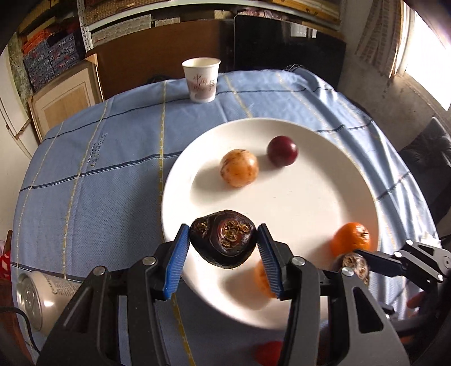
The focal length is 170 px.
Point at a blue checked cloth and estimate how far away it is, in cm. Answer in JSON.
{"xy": [99, 183], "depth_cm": 20.8}
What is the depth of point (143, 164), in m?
0.228
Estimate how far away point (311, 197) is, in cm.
19.8
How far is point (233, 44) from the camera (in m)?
0.788
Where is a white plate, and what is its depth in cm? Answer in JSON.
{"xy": [324, 197], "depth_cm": 19.8}
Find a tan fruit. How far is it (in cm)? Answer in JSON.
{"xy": [239, 168], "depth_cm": 17.8}
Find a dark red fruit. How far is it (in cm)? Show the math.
Position in the image: (282, 151)
Opposite edges: (272, 138), (291, 164)
Size in pixels = sqrt((291 - 272)^2 + (164 - 138)^2) = 32 px
Physical size: about 4.0 cm
Distance from the camera = focal length * physical size / size in pixels = 170 * 4.0 / 32 = 21.2 cm
